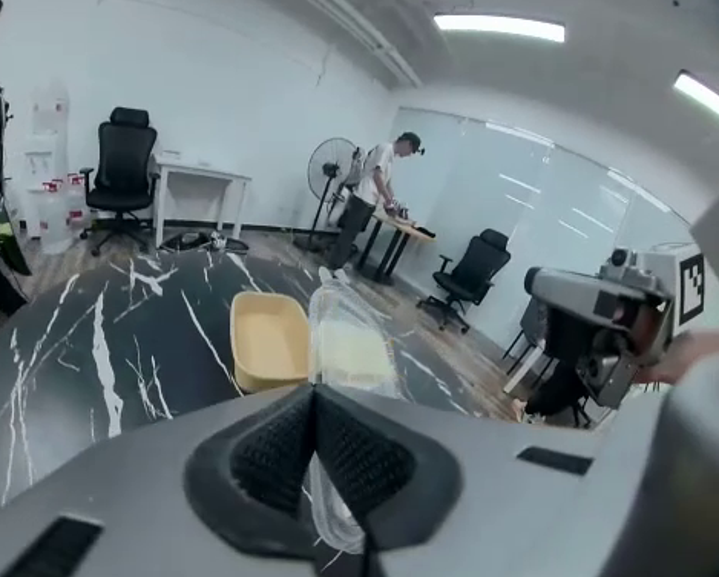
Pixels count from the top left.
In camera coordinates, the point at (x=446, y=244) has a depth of 297.8cm.
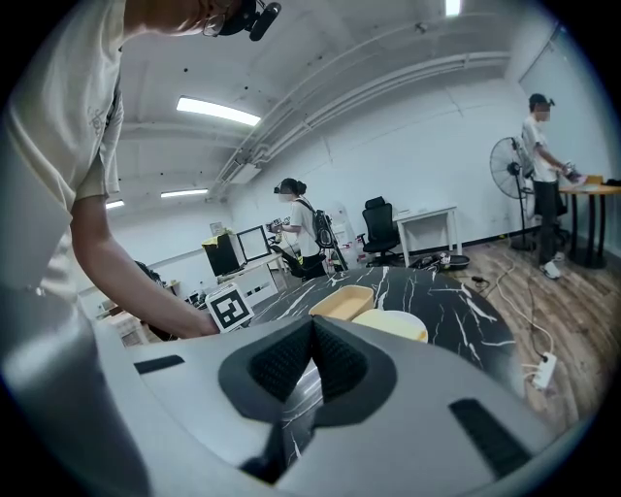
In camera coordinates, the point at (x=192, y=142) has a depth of 200.4cm.
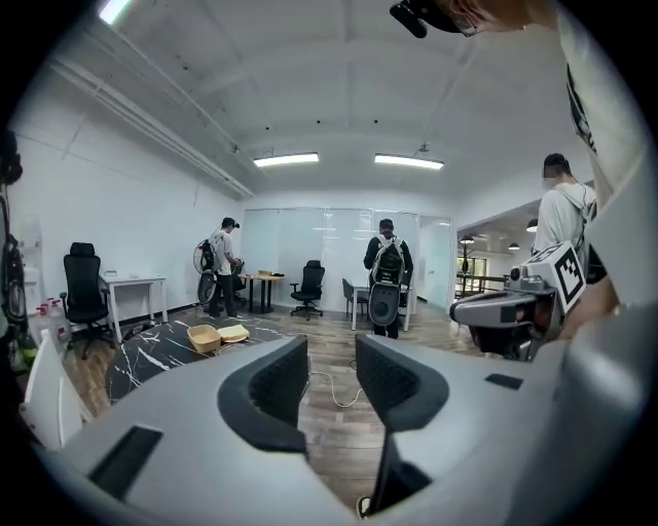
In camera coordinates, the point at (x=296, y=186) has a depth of 361.9cm.
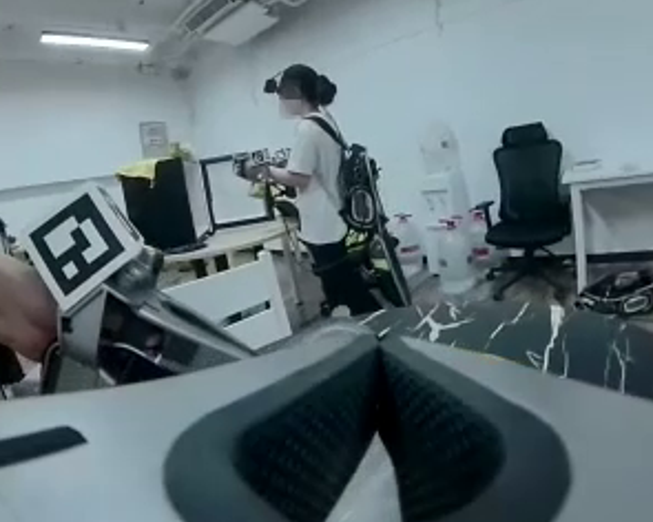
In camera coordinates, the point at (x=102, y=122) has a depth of 416.0cm.
